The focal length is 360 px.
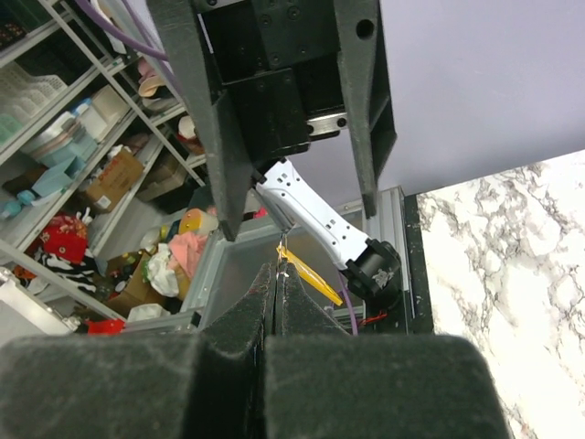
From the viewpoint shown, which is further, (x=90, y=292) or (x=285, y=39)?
(x=90, y=292)

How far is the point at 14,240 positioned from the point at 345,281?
1779mm

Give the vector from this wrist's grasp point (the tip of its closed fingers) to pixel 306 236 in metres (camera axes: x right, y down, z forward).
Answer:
(0.035, 0.017, 0.744)

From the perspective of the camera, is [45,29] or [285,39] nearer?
[285,39]

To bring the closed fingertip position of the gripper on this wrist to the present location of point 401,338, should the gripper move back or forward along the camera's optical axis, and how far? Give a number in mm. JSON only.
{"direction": "back", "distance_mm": 116}

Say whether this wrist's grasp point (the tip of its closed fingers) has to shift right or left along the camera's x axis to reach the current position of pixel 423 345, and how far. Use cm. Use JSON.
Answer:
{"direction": "right", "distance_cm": 1.8}

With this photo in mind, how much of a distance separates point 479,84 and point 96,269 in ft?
6.394

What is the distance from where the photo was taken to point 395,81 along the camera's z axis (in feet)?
2.166

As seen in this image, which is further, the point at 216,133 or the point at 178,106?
the point at 178,106

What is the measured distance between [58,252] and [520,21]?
201.4 cm

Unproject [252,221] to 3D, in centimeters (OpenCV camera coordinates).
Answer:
(-12.2, 0.1, 104.2)

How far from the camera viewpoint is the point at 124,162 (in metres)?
2.308

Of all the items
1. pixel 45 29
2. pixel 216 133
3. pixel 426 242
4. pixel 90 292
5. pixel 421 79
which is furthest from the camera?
pixel 45 29

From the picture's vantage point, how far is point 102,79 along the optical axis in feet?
7.854

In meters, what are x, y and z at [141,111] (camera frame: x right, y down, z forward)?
(-1.041, -0.747, 2.414)

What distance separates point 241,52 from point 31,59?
8.882 ft

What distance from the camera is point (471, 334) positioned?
552 mm

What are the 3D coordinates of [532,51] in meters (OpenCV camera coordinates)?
(0.395, -0.283, 0.590)

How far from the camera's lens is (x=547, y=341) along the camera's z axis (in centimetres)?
49.5

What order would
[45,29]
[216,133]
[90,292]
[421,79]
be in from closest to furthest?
[216,133] < [421,79] < [90,292] < [45,29]

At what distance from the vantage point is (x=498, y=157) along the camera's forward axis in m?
0.749

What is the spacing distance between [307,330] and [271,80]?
0.152 m

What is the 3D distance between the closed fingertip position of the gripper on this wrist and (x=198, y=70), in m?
0.100

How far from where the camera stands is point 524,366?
0.490 m

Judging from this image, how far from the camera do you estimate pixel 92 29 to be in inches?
88.67

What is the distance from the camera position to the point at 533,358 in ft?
1.610

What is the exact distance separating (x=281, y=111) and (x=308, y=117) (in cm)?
1.7
